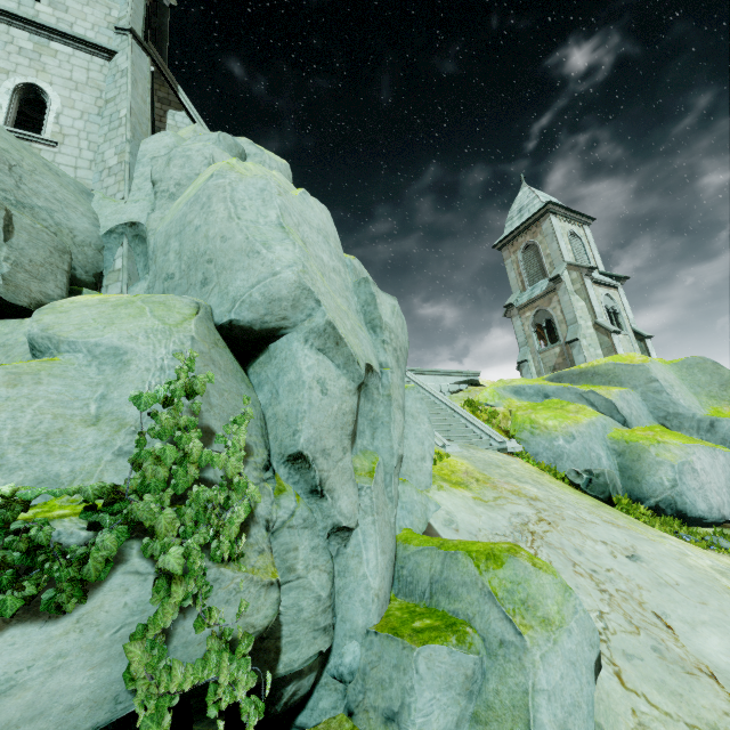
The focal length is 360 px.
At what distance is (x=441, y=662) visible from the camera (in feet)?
14.0

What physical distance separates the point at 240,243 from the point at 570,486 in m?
11.0

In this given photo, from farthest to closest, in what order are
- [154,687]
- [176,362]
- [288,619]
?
[288,619] → [176,362] → [154,687]

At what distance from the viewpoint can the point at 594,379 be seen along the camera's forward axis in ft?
59.0

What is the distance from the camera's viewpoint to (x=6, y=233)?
20.0 ft

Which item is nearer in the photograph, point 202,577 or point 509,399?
point 202,577

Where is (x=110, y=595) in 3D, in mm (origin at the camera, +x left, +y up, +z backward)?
(1681, -1523, -2406)

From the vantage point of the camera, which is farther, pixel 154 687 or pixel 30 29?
pixel 30 29

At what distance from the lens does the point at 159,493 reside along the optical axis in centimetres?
281

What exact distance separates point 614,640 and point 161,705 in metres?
5.56

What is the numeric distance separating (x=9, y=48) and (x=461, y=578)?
1753cm

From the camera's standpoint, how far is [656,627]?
527 cm

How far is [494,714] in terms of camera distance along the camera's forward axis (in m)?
4.15

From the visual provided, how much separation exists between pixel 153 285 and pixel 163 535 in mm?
4349

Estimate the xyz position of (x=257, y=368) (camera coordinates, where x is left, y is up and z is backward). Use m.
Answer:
(1.50, -0.06, -5.09)

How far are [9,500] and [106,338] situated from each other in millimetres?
1783

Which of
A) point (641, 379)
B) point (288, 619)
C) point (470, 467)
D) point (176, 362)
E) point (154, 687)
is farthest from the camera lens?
point (641, 379)

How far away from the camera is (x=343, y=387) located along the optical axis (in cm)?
512

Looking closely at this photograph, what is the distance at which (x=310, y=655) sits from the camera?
431 cm

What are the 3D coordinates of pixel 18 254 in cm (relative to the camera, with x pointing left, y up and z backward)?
(596, 189, -628)

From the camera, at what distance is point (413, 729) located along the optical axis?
4035mm

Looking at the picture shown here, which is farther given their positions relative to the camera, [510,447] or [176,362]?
[510,447]

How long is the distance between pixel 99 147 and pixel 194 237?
867 centimetres
